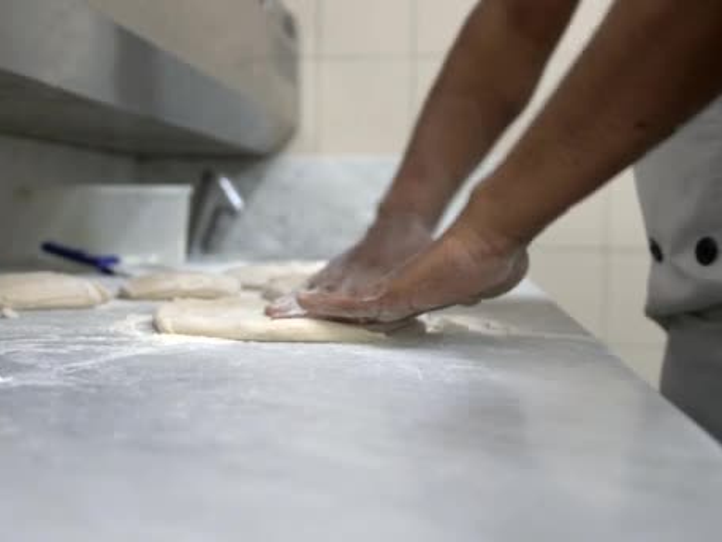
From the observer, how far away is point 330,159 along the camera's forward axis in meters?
2.03

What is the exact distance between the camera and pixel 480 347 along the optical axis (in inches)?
29.5

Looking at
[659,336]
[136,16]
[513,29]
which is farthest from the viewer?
[659,336]

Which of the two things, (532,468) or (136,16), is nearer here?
(532,468)

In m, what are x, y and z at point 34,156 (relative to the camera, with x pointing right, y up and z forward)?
(-0.67, 0.24, 1.65)

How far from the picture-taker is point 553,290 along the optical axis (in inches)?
79.7

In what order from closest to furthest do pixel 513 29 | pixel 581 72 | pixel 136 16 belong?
pixel 581 72 < pixel 136 16 < pixel 513 29

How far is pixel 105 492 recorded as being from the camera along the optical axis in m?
0.36

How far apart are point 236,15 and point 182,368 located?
803mm

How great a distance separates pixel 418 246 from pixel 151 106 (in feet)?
1.34

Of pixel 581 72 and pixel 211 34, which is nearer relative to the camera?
pixel 581 72

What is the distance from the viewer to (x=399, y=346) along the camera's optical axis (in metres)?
0.74

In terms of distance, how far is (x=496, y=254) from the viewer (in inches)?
28.3

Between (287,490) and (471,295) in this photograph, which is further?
(471,295)

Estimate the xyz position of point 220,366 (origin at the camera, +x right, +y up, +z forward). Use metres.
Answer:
(-0.11, -0.07, 0.63)

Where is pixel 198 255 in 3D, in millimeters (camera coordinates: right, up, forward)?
(-381, 35, 1902)

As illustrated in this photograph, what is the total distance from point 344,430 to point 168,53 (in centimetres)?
69

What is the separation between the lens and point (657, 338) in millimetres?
2006

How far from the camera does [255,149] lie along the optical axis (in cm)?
186

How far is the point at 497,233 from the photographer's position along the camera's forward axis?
28.0 inches

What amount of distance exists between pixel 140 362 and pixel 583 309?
5.10 feet

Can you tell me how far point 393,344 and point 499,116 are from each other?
0.47 meters

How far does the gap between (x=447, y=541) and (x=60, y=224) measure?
4.63 ft
